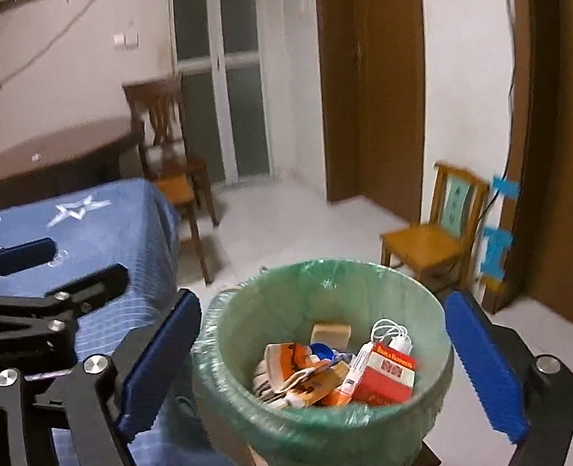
<question>Depth ordering question: pixel [234, 75] in front of pixel [532, 323] relative to the camera?</question>
<answer>No</answer>
<question>What's farther from the viewpoint: pixel [123, 90] or pixel [500, 312]?</question>
<answer>pixel [123, 90]</answer>
<question>Please verify whether the lens is less than 3.9cm from pixel [537, 383].</question>
<answer>No</answer>
<question>Order pixel [203, 102] and pixel [301, 35] by distance to the camera: which is closest?</question>
<answer>pixel [301, 35]</answer>
